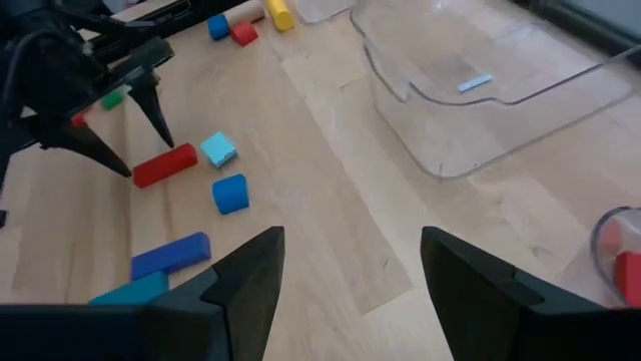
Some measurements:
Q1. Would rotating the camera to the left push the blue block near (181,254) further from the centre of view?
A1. no

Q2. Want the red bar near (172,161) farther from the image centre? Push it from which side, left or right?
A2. right

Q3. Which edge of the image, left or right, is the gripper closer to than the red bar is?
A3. right

